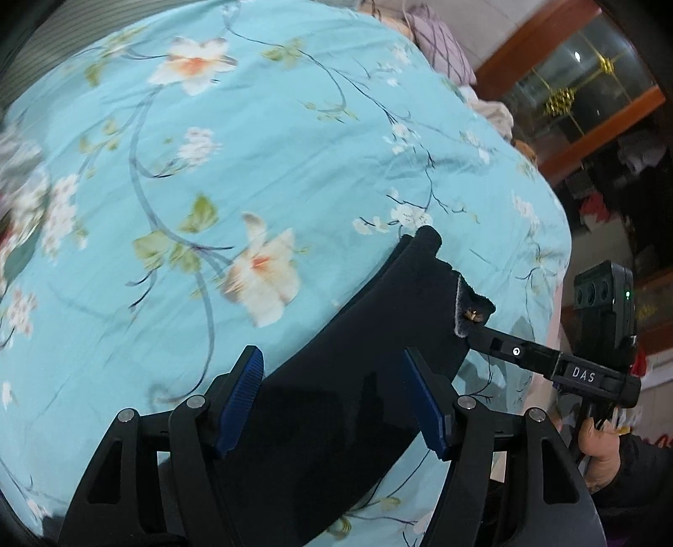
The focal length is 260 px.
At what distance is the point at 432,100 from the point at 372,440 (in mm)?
459

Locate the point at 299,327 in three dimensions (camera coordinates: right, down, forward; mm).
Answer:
(-21, 29, 169)

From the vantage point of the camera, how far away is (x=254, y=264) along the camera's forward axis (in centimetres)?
16.8

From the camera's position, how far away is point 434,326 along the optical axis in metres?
0.187

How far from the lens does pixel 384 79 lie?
0.288 meters

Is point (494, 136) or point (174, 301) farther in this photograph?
point (494, 136)

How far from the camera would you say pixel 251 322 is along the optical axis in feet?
0.526

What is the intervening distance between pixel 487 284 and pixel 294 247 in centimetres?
21.5

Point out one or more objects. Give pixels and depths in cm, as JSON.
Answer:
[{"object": "turquoise floral bedspread", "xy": [253, 168], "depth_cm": 18.0}, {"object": "dark pants", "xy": [362, 358], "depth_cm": 16.6}]

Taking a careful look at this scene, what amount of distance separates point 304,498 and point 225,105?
323mm

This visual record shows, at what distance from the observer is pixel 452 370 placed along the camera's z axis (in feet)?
0.600

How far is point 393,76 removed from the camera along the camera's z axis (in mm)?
303

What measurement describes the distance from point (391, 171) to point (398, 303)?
0.135 metres

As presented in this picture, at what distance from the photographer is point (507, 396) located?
235 millimetres

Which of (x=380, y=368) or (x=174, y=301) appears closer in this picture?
(x=174, y=301)

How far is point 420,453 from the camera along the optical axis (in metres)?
0.186

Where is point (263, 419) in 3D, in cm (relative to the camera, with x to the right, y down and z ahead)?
(-4.1, 8.3, 13.9)

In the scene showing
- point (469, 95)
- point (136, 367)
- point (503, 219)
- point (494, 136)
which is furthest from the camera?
point (469, 95)
